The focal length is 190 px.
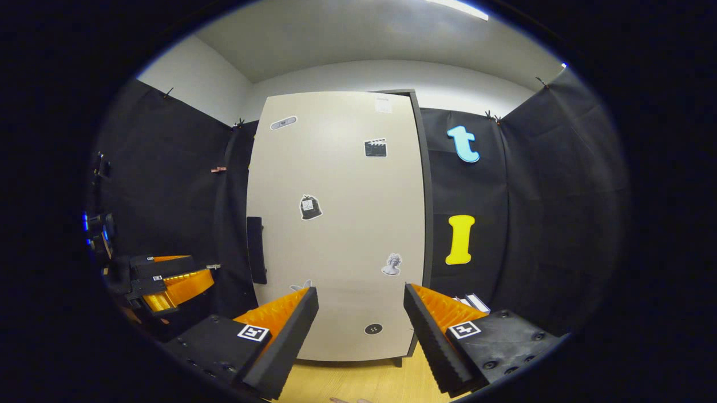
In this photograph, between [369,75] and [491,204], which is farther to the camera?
[369,75]

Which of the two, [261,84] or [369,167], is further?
[261,84]

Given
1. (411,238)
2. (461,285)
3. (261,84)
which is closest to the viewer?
(411,238)

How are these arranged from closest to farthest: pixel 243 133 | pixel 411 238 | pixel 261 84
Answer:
pixel 411 238, pixel 243 133, pixel 261 84

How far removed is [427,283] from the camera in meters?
0.30

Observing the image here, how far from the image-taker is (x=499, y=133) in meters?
0.76

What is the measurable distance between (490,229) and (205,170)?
1.73 meters

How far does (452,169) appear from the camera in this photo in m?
0.82

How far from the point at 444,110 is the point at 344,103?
2.720 ft

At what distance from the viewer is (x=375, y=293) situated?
30.4 cm

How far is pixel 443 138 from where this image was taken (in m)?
0.84

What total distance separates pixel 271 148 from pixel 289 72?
1755mm

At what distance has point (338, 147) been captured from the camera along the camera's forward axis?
0.34 metres

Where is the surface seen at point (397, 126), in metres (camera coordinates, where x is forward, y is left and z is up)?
(0.342, -0.081, 0.175)

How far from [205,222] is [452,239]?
4.557 feet

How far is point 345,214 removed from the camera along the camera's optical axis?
1.053 feet

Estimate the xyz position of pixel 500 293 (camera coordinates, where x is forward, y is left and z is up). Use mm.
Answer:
(637, -769, -554)

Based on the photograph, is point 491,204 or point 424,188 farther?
point 491,204

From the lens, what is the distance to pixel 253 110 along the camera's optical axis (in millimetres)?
1251

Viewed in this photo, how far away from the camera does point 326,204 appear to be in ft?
1.06

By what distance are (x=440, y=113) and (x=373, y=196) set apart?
89.9 centimetres

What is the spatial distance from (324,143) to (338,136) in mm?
31

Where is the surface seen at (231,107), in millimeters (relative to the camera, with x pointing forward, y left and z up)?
(1128, 1126, 964)
